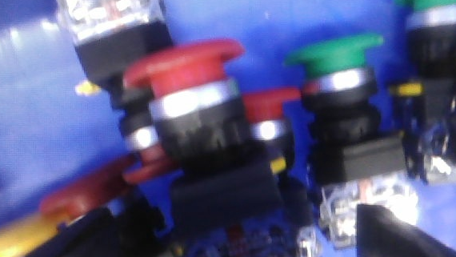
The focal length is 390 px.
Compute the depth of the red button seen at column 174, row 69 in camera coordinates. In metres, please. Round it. 0.11 metres
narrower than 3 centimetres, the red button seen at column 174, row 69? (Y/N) Y
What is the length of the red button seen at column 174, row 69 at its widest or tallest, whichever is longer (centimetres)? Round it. 4 centimetres
